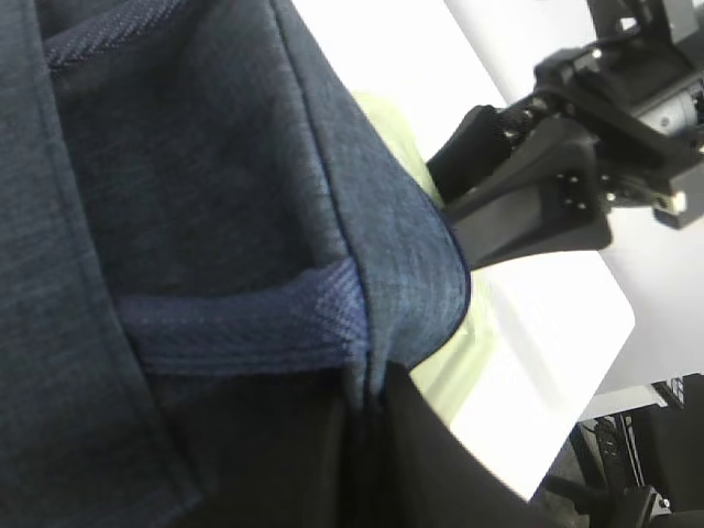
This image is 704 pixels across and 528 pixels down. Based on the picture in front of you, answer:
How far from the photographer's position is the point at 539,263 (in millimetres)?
606

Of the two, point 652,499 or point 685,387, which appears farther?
point 685,387

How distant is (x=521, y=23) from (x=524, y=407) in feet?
1.470

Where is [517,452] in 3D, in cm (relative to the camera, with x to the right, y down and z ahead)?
(13.6, 17.1, 45.0)

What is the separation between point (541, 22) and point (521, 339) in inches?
14.90

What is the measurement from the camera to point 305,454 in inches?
3.05

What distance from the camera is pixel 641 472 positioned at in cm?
118.6

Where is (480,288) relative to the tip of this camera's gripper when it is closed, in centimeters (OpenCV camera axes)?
(11.8, 0.6, 39.4)

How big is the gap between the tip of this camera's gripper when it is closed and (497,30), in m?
0.654

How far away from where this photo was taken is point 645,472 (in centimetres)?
117.3

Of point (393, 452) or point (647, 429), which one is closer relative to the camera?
point (393, 452)

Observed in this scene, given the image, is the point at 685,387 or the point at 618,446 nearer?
the point at 685,387

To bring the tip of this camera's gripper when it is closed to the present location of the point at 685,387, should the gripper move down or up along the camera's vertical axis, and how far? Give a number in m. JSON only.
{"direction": "down", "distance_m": 0.228}

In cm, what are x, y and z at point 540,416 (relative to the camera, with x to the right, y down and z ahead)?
(16.9, 15.4, 49.0)

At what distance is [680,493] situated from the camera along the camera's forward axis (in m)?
1.115

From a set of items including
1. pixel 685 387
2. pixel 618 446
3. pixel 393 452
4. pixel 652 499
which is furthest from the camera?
pixel 618 446

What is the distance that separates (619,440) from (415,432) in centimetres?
140.6

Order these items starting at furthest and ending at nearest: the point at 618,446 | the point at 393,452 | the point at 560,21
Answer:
1. the point at 618,446
2. the point at 560,21
3. the point at 393,452

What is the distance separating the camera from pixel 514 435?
0.457 m

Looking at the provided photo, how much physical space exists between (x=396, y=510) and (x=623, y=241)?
28.87 inches

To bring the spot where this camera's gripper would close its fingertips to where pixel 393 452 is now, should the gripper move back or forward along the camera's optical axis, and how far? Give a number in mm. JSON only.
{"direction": "back", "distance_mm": 40}

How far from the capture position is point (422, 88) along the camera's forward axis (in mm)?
599

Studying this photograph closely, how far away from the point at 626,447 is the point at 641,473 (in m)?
0.067

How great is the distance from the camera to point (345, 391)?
0.320 ft

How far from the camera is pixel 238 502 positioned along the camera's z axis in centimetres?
6.7

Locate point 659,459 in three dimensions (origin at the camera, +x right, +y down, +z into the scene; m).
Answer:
(0.633, 0.441, 1.125)

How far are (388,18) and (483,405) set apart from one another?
431mm
